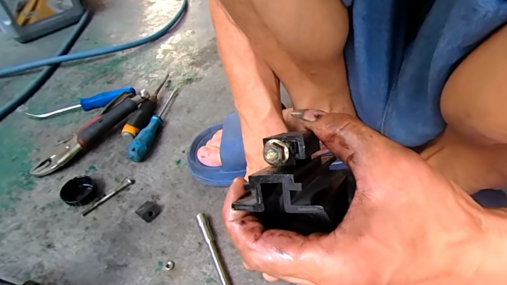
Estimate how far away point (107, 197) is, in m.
0.421
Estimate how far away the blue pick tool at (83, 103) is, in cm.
56.4
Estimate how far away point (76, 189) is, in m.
0.415
